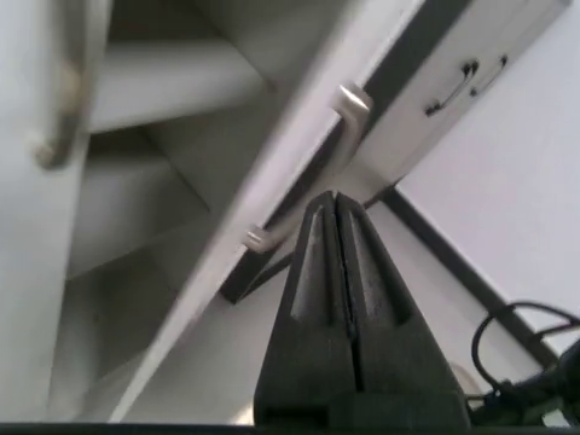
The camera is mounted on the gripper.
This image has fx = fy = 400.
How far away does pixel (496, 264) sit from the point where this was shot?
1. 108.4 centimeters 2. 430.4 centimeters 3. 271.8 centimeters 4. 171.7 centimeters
1.
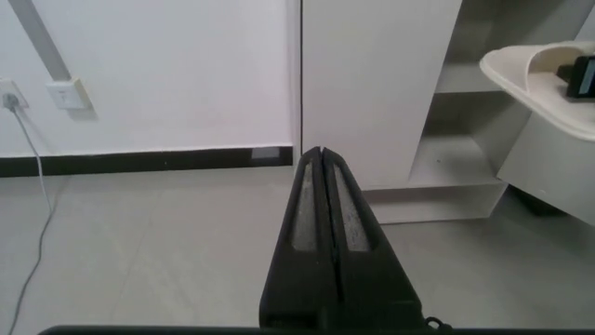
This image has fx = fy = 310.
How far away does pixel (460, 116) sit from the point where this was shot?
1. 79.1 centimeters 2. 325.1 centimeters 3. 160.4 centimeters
1.
